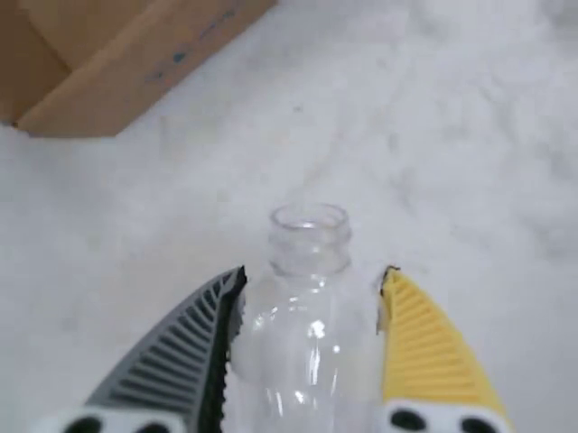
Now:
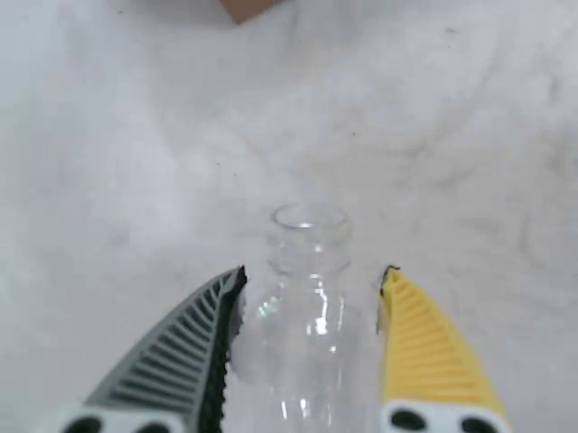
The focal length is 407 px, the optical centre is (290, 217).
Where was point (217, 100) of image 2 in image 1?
[120, 200]
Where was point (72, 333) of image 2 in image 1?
[52, 410]
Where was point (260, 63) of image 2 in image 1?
[149, 162]
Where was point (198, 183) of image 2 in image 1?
[122, 272]
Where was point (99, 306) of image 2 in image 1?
[68, 386]
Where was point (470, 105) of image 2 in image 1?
[331, 169]
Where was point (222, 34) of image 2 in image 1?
[109, 142]
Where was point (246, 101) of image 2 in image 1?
[145, 196]
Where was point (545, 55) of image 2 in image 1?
[385, 116]
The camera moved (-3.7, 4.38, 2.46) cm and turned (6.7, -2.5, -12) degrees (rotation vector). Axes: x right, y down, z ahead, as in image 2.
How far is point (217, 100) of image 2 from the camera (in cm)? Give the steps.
Same point in image 1: (120, 200)
Lens distortion: small
Without the rotation = (120, 200) rotated by (-6.7, 2.5, 12) degrees = (143, 215)
Shift in y = 215 - 100 = 115 px
Pixels from centre = 215 - 217 = -2 px
Depth = (focal length * move down - pixels from centre * move ahead) / shift = (407 * 4.38 - (-2) * 2.46) / 115 = (1782.66 - (-4.92)) / 115 = 1787.58 / 115 = 15.5 cm
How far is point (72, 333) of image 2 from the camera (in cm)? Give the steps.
Same point in image 1: (52, 410)
Lens distortion: small
Without the rotation = (52, 410) rotated by (-6.7, 2.5, 12) degrees = (22, 410)
Shift in y = 410 - 333 = 77 px
Pixels from centre = 410 - 217 = 193 px
Depth = (focal length * move down - pixels from centre * move ahead) / shift = (407 * 4.38 - 193 * 2.46) / 77 = (1782.66 - 474.78) / 77 = 1307.88 / 77 = 17.0 cm
